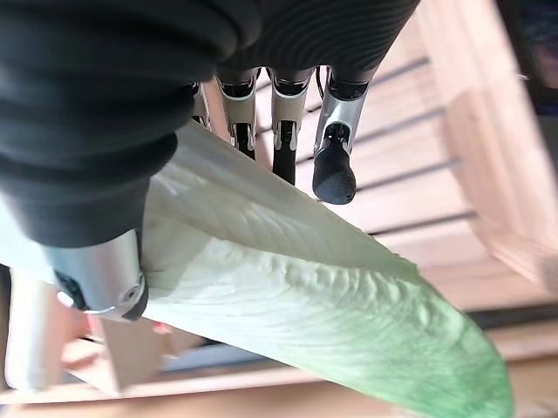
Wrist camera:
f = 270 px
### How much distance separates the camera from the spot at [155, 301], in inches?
4.0 inches.

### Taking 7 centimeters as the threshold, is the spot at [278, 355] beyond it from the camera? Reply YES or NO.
YES.

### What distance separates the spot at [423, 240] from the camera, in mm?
436 millimeters.

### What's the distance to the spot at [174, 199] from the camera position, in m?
0.089 meters.

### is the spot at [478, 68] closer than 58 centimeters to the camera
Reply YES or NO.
YES.

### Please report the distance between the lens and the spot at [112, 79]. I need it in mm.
45 millimeters.

